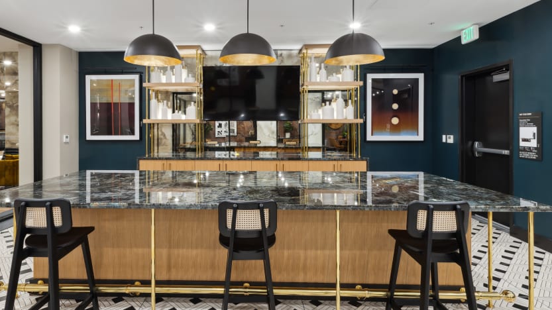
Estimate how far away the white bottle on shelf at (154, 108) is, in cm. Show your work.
Opposite edges: (154, 98), (153, 119)
True size ≈ 33.1 cm
Apparent size = √((154 - 153)² + (119 - 98)²) = 21 px
Focal length ≈ 340 px
Depth = focal length × true size / apparent size = 340 × 33.1 / 21 = 535.9 cm
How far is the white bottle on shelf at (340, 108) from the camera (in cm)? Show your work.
Opposite edges: (339, 97), (339, 119)
True size ≈ 34.1 cm
Apparent size = 119 - 97 = 22 px
Depth = focal length × true size / apparent size = 340 × 34.1 / 22 = 527.0 cm
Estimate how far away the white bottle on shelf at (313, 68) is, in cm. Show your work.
Opposite edges: (312, 57), (312, 81)
True size ≈ 37.1 cm
Apparent size = 81 - 57 = 24 px
Depth = focal length × true size / apparent size = 340 × 37.1 / 24 = 525.6 cm
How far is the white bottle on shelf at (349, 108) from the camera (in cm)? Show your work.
Opposite edges: (349, 99), (349, 119)
True size ≈ 30.4 cm
Apparent size = 119 - 99 = 20 px
Depth = focal length × true size / apparent size = 340 × 30.4 / 20 = 516.8 cm
